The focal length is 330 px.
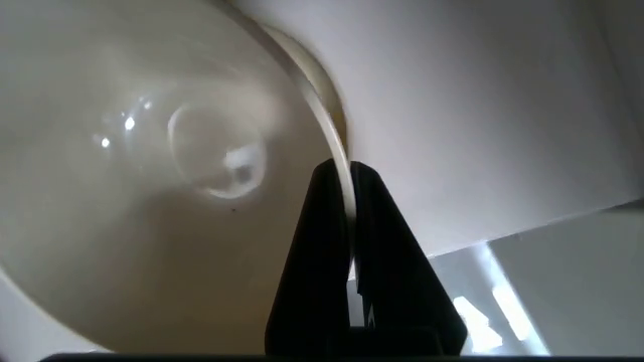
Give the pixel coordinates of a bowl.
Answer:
(151, 191)

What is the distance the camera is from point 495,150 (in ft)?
0.628

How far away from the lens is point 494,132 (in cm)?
19.1

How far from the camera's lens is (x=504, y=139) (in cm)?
19.0

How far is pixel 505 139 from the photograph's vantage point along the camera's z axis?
190mm
